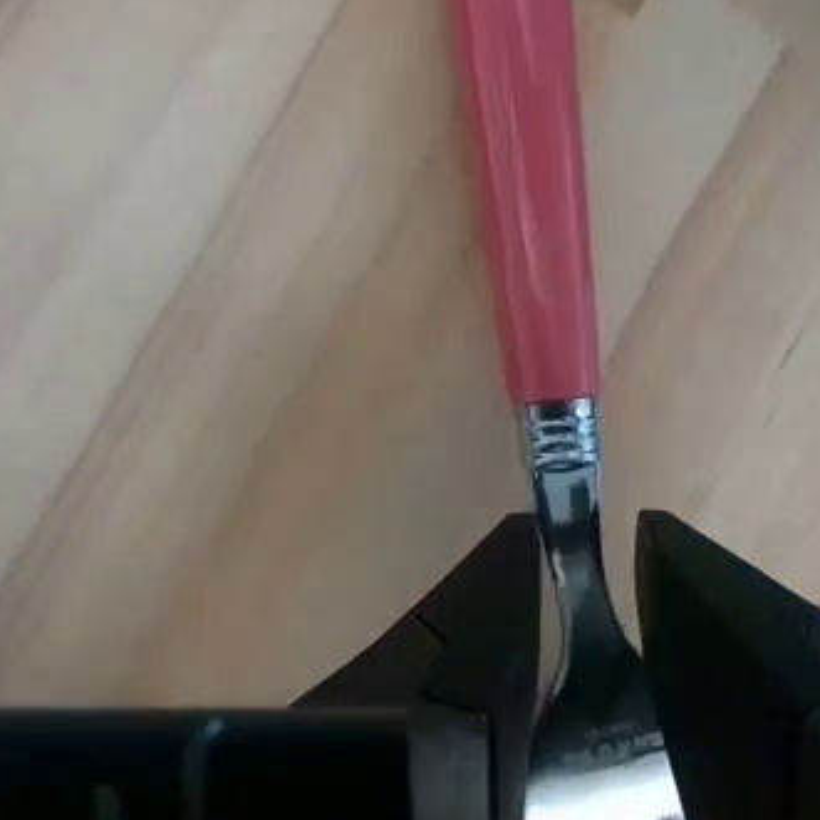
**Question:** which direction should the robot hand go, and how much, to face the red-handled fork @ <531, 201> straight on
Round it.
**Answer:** left 0.01 metres; up 0.04 metres

